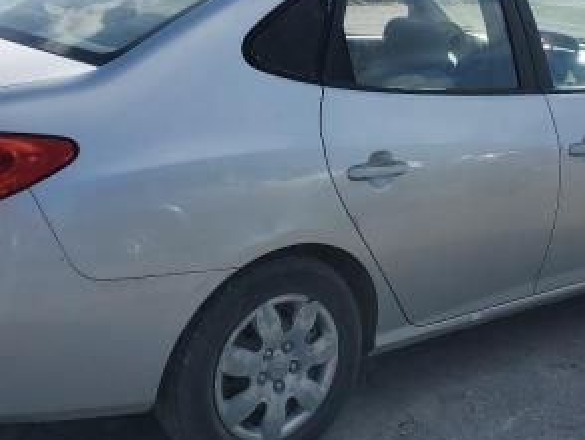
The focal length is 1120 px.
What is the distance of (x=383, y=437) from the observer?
150 inches

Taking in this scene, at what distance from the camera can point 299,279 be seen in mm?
3405

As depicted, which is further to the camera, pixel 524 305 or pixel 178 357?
pixel 524 305

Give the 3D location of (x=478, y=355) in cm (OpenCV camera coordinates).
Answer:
(75, 54, 447)

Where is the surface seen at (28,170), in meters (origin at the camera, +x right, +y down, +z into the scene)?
(-0.69, -0.13, 2.93)

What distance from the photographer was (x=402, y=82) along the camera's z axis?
12.2 feet

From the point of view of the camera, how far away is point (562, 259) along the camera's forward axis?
167 inches

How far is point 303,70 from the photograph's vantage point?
3.44 metres

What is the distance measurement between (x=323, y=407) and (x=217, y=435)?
41cm

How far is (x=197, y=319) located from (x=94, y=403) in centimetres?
37

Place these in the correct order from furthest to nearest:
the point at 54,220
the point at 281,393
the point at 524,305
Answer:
the point at 524,305
the point at 281,393
the point at 54,220

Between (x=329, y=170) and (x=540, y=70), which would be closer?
(x=329, y=170)

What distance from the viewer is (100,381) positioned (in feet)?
10.3

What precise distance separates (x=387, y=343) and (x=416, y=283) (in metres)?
0.23

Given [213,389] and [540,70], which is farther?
[540,70]

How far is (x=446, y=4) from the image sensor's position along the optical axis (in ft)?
13.0

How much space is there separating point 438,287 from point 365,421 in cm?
53

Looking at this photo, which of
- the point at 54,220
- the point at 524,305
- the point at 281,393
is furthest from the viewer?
the point at 524,305

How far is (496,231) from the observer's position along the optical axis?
12.8 feet

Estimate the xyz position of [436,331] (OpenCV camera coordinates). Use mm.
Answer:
(511, 394, 3949)

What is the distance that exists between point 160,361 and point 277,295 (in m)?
0.41

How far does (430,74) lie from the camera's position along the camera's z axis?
3.81 metres

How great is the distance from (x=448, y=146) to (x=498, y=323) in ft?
4.43
